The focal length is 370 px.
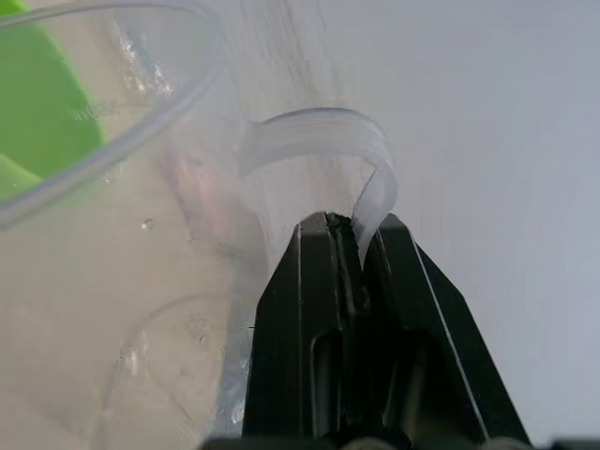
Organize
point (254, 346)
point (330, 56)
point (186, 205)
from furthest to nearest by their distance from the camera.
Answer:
point (330, 56) → point (186, 205) → point (254, 346)

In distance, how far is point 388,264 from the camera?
0.207 ft

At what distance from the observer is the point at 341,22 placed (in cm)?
53.5

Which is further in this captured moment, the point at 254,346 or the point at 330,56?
the point at 330,56

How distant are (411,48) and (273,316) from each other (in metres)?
0.556

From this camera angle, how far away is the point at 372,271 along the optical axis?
6.5 centimetres

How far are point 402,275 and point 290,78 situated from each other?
553 millimetres

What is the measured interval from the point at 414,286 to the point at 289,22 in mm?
571

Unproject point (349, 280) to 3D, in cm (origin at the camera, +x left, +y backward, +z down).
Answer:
(-0.9, -6.5, 1.0)

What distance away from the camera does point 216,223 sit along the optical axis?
0.166 metres

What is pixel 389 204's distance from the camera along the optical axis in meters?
0.075

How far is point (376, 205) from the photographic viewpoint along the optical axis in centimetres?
7.1

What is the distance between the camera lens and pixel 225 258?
0.543 ft

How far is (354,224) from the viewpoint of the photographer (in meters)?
0.074

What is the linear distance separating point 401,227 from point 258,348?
36 mm

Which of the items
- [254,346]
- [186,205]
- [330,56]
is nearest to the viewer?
[254,346]

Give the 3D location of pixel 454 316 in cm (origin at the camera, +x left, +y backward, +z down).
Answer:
(-2.6, -6.2, 1.6)

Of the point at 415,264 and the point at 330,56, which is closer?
the point at 415,264

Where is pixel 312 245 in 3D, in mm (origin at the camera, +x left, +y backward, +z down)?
(-2, -66, 4)

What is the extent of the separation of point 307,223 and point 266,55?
54.6 cm

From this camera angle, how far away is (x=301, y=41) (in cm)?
54.8
